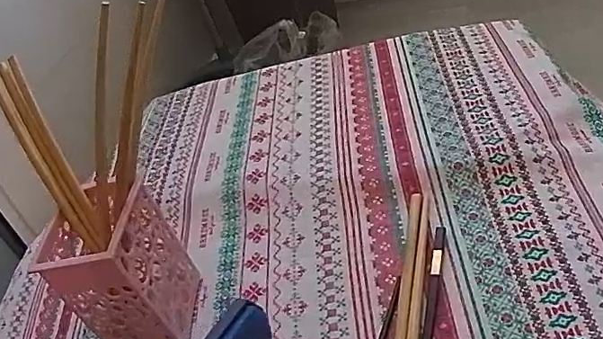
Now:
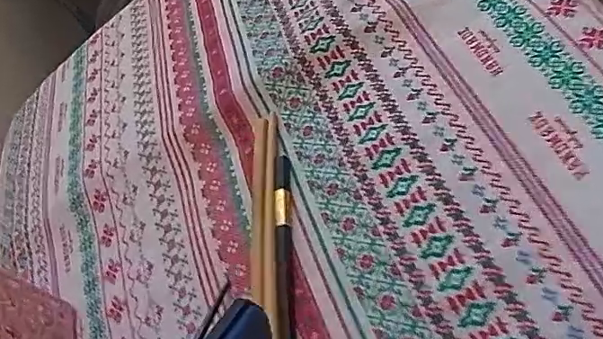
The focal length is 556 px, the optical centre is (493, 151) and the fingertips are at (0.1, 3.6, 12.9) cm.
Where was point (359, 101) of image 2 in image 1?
[519, 208]
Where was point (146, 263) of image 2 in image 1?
[298, 267]
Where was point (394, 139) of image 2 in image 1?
[544, 242]
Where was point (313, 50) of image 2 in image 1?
[490, 160]
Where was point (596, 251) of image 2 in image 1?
out of view
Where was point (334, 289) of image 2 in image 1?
[475, 330]
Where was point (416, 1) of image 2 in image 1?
[575, 151]
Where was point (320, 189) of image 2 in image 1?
[478, 260]
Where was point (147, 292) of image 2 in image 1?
[293, 289]
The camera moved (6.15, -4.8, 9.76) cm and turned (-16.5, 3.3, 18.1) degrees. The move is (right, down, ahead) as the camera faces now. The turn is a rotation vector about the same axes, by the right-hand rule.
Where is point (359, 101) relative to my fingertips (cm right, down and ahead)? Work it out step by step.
Same point in image 1: (519, 208)
Lens distortion: small
Without the rotation = (519, 208) rotated by (16.5, -3.3, -18.1) degrees = (479, 43)
Shift in x = 479 - 359 = 120 px
Pixels from centre = 479 - 493 = -14 px
Depth = (focal length · move right - pixels from centre · move ahead) / shift = (556 · 6.15 - (-14) · 9.76) / 120 = (3419.4 - (-136.64)) / 120 = 3556.04 / 120 = 29.6 cm
Right of the camera ≈ -7.4 cm
Down from the camera ≈ -2.8 cm
From the fingertips = (right, down, depth) - fingertips = (-7.4, -2.8, 29.6) - (0.1, 3.6, 12.9) = (-7.5, -6.4, 16.7) cm
Would the fingertips close on that exact spot? no
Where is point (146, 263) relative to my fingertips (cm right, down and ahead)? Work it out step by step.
Same point in image 1: (298, 267)
Lens distortion: too large to triangulate
Depth ≈ 27.4 cm
Right of the camera ≈ -20.3 cm
Down from the camera ≈ 6.6 cm
From the fingertips = (right, down, depth) - fingertips = (-20.3, 6.6, 27.4) - (0.1, 3.6, 12.9) = (-20.4, 3.0, 14.5) cm
Would the fingertips close on that exact spot? no
